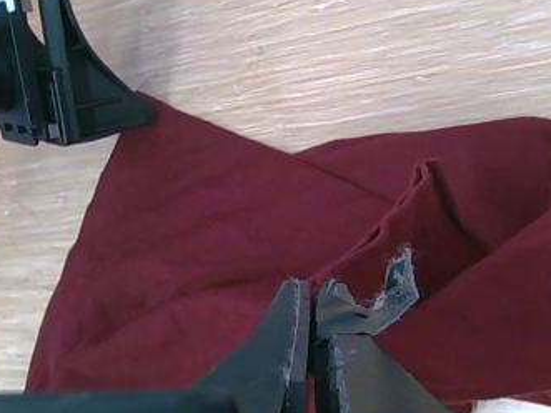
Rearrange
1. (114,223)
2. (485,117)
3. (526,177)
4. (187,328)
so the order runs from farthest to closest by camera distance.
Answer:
(114,223) → (187,328) → (485,117) → (526,177)

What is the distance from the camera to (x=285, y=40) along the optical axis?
0.473m

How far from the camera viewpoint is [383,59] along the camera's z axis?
43.0 cm

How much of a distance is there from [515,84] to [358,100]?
10.2 cm

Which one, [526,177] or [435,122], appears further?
[435,122]

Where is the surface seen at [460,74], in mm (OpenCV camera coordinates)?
(116, -83, 401)

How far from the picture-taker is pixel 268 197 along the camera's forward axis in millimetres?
440

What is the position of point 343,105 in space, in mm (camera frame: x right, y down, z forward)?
(47, -68, 438)

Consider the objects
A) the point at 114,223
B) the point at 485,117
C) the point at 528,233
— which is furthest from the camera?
the point at 114,223

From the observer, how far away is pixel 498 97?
1.265ft

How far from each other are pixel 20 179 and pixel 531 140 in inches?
17.10

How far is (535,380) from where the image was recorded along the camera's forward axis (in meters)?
0.299

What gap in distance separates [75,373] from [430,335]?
0.267 metres

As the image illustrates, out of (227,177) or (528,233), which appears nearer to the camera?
(528,233)

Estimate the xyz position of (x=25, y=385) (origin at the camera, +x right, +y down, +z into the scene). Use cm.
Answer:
(-19.5, 14.1, 52.3)

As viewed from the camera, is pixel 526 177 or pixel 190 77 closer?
pixel 526 177

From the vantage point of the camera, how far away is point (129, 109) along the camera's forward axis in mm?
487

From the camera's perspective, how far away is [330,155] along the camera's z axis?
1.400 ft

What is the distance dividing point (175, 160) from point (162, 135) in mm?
26

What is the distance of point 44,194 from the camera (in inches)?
22.36

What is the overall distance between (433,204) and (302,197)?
10.9 cm

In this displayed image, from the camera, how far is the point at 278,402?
3.09 inches

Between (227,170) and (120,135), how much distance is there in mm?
111
